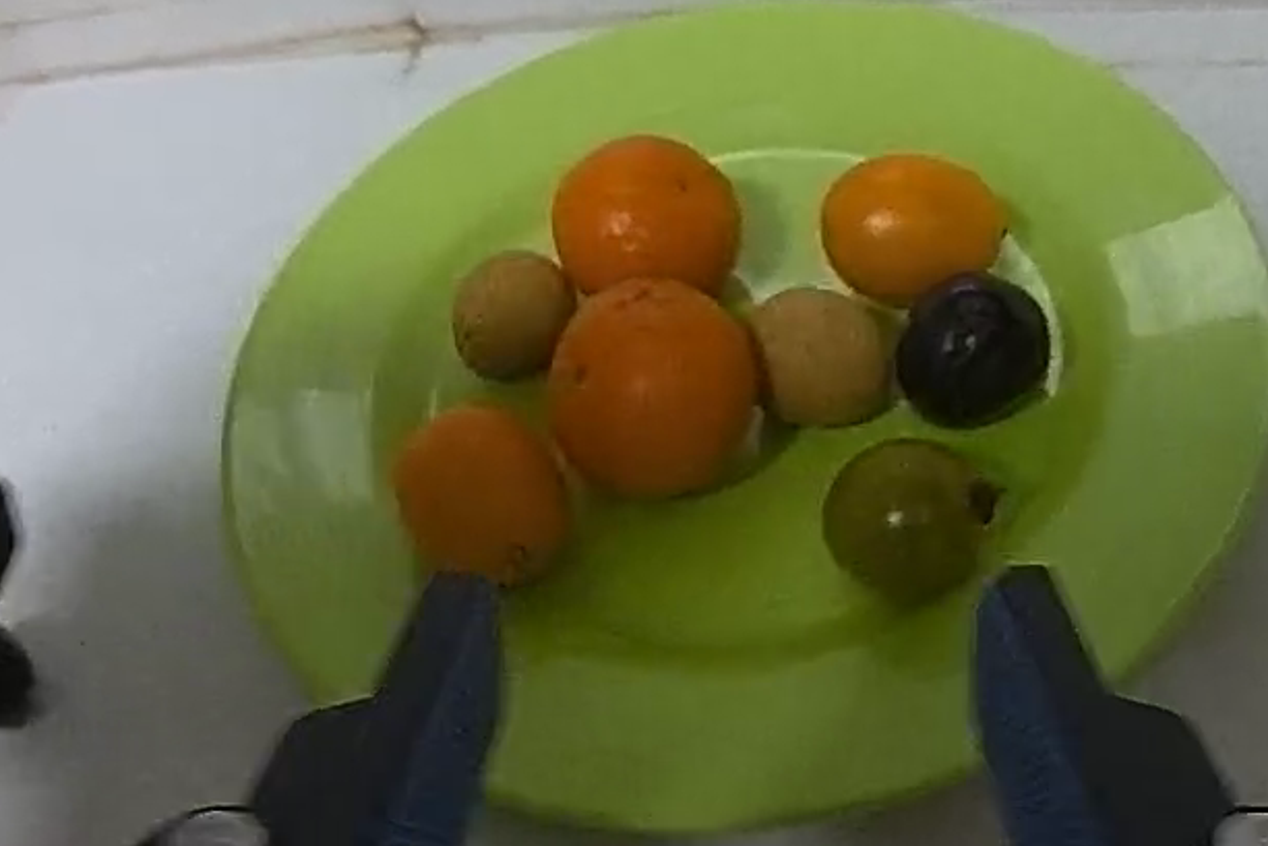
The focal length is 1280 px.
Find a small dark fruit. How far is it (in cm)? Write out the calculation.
Pixel: (977, 340)
Edge pixels: (905, 394), (1037, 306)
Size in pixels = √((1037 - 905)² + (394 - 306)²) = 159 px
Real size ≈ 3.0 cm
Distance = focal length × real size / size in pixels = 1280 × 3.0 / 159 = 24.2 cm
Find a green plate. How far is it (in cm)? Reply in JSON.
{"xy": [700, 677], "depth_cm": 21.0}
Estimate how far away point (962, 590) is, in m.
0.21
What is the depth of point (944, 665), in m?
0.20
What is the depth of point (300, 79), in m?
0.39
